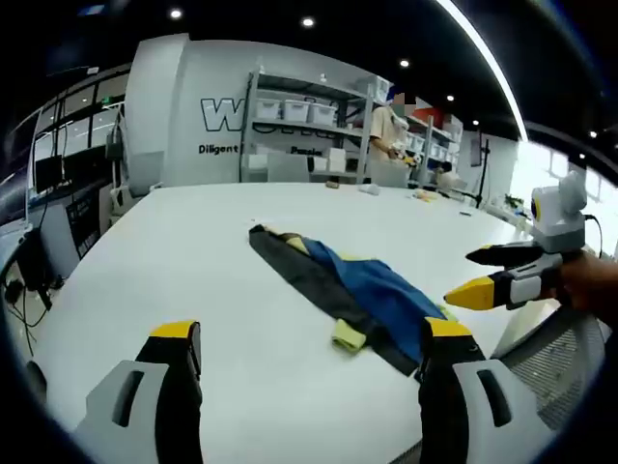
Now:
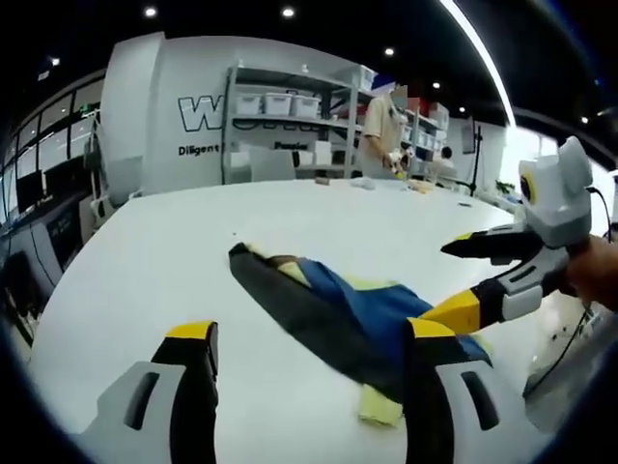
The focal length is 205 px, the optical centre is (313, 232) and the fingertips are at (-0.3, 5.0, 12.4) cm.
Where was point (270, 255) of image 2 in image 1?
[281, 233]
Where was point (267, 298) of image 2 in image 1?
[278, 263]
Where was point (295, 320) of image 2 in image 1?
[296, 276]
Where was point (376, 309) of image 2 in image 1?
[356, 273]
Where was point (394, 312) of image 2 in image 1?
[371, 277]
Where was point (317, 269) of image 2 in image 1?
[317, 245]
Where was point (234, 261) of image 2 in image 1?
[253, 237]
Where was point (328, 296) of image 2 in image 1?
[322, 262]
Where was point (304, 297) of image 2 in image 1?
[305, 262]
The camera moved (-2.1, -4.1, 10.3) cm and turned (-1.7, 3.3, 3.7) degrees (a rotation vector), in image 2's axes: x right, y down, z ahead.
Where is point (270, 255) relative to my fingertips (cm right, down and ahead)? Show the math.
Match in image 1: (281, 233)
Lens distortion: small
Corrected for the turn = (281, 233) rotated by (1.7, -3.3, -3.7) degrees = (269, 229)
Shift in y = 229 - 255 = -26 px
Pixels from centre = 229 - 232 = -3 px
Depth = (focal length × move down - pixels from centre × move ahead) / shift = (205 × (-4.1) - (-3) × 10.3) / (-26) = (-840.5 - (-30.9)) / (-26) = -809.6 / (-26) = 31.1 cm
Right of the camera = (x - centre x) × depth / focal length = (270 - 313) × 31.1 / 205 = -6.5 cm
Down from the camera = (y - centre y) × depth / focal length = (255 - 232) × 31.1 / 205 = 3.5 cm
Offset = (right, down, depth) - fingertips = (-6.5, 3.5, 31.1) - (-0.3, 5.0, 12.4) = (-6.2, -1.5, 18.7) cm
Between the fingers? no
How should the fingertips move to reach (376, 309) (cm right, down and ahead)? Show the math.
Match in image 1: (356, 273)
Lens distortion: too large to triangulate
Estimated depth ≈ 23.2 cm
Right of the camera ≈ 7.7 cm
Down from the camera ≈ 9.6 cm
Offset = (right, down, depth) - fingertips = (7.7, 9.6, 23.2) - (-0.3, 5.0, 12.4) = (8.0, 4.6, 10.8) cm
Between the fingers? no
